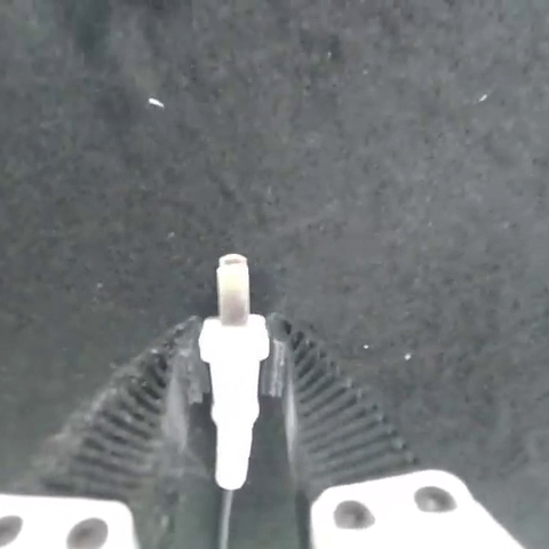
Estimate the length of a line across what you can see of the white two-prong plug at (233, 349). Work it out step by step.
True size ≈ 6.0 cm
Edge pixels: (233, 254), (233, 490)
Apparent size = 490 − 254 = 236 px
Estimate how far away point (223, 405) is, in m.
0.122
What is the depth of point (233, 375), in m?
0.119
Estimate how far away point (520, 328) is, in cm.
13.9
